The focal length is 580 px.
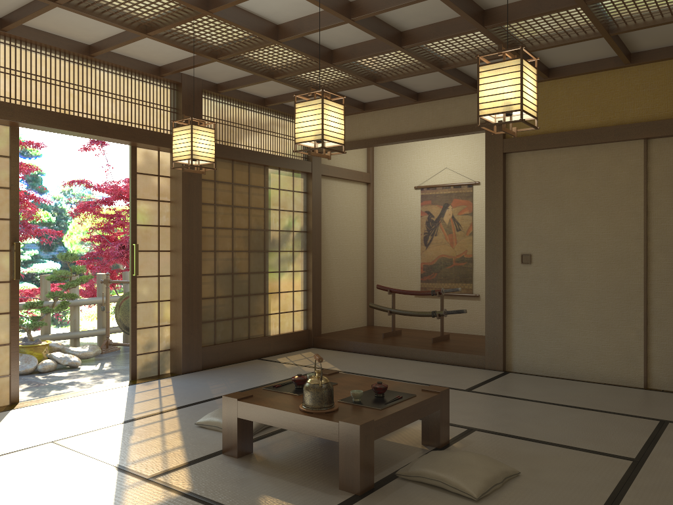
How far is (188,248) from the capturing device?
5.86 metres

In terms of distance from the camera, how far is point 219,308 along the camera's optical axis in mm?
6307

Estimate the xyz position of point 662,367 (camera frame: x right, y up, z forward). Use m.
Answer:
(2.89, -1.02, 5.16)

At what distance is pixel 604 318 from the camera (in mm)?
5421

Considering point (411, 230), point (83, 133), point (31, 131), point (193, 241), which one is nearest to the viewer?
point (83, 133)

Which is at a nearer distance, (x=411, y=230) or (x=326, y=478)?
(x=326, y=478)

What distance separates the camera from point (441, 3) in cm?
427

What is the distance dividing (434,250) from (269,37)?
13.7 ft

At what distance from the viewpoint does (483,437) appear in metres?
3.80

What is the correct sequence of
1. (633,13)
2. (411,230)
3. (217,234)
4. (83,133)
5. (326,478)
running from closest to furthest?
(326,478), (633,13), (83,133), (217,234), (411,230)

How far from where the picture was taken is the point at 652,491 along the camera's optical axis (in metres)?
2.94

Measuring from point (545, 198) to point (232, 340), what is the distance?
11.9 ft

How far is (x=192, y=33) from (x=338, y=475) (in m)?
3.50

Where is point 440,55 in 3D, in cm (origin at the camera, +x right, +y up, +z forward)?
(94, 178, 528)

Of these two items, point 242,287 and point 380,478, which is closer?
point 380,478

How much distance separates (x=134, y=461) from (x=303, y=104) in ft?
7.55

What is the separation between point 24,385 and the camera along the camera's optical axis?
5764mm

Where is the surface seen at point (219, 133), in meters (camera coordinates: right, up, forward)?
(-1.27, 1.28, 6.30)

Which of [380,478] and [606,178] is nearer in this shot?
[380,478]

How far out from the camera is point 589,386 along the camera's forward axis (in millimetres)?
5231

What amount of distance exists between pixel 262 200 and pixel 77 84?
242 cm

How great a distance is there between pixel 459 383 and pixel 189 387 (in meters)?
2.45

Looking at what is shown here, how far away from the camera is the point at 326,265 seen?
307 inches
